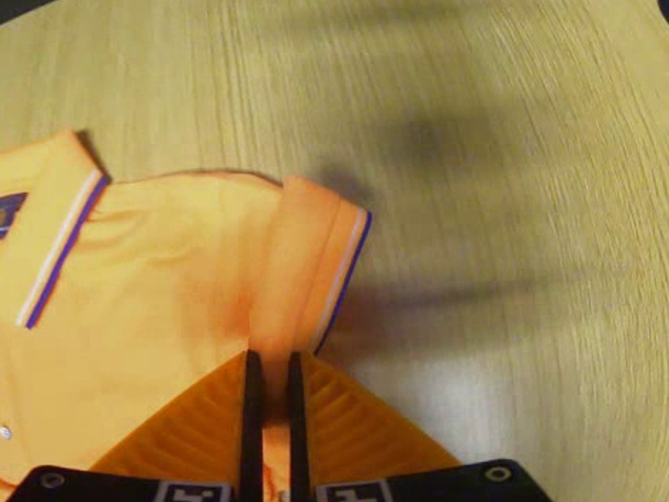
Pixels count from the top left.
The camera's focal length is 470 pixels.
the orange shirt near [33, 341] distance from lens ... 206 millimetres
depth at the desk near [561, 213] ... 202 millimetres
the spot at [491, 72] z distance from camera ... 216 millimetres
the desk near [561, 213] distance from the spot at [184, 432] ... 189 millimetres
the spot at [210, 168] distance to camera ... 223 millimetres
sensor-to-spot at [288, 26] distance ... 232 millimetres
